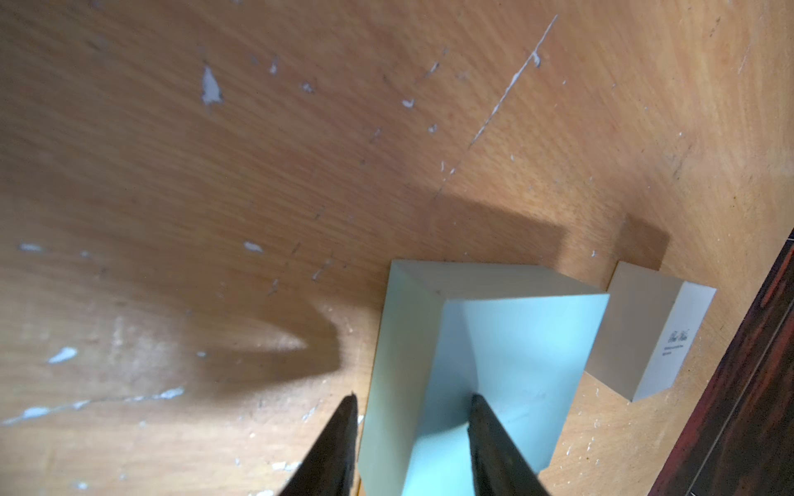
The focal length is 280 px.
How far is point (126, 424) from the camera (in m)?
0.08
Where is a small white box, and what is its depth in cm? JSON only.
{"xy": [657, 307], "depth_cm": 17.6}
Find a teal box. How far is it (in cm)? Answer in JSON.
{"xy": [492, 329], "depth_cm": 8.9}
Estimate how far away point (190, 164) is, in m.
0.07
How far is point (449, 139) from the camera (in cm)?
10.4
